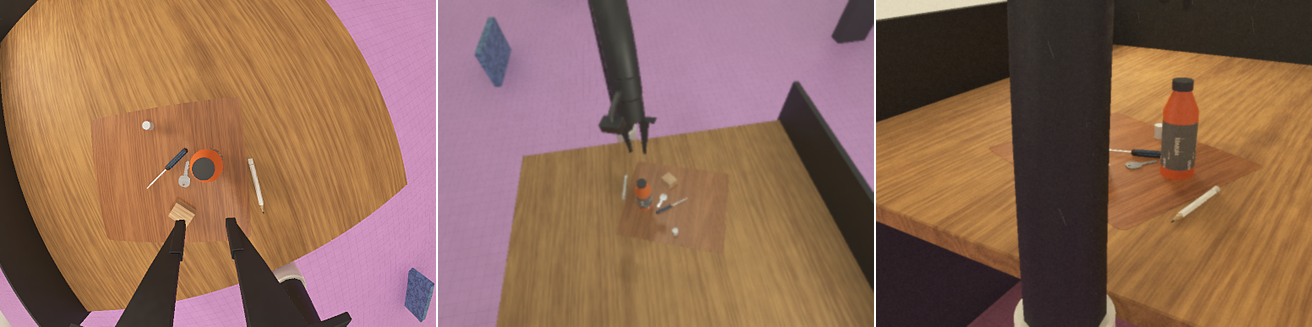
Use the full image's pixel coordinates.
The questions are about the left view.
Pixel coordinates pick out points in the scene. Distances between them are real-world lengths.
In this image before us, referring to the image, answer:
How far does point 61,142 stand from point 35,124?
0.437 ft

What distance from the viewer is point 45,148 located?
425 mm

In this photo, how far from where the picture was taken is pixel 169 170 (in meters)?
0.414

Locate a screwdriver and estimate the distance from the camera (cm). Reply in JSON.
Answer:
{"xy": [172, 163], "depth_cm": 40.2}

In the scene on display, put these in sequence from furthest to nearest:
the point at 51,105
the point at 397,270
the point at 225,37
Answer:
the point at 397,270 → the point at 51,105 → the point at 225,37

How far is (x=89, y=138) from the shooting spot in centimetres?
41.6

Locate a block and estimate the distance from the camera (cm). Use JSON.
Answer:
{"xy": [183, 212], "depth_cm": 39.3}

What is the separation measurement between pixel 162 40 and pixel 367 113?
1.645 feet

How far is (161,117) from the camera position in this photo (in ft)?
1.330

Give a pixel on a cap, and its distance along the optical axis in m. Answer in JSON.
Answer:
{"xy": [148, 125], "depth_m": 0.384}

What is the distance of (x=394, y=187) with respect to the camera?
398 millimetres

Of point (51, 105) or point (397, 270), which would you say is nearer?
point (51, 105)

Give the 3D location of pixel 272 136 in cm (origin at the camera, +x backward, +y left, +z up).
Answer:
(-40.1, -10.9, 5.1)

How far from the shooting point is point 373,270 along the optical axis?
106.7 centimetres

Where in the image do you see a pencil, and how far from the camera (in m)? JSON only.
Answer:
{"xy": [256, 183], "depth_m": 0.402}

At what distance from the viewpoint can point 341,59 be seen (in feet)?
1.241

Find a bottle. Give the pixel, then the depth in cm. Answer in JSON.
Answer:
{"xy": [206, 166], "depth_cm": 26.8}

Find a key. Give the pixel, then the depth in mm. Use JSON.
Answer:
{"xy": [185, 177], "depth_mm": 411}

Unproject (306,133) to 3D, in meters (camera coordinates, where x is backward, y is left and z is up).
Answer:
(-0.398, -0.183, 0.059)

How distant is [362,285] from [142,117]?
5.670ft

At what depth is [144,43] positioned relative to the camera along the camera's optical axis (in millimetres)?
392

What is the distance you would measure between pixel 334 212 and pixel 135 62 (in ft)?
1.839
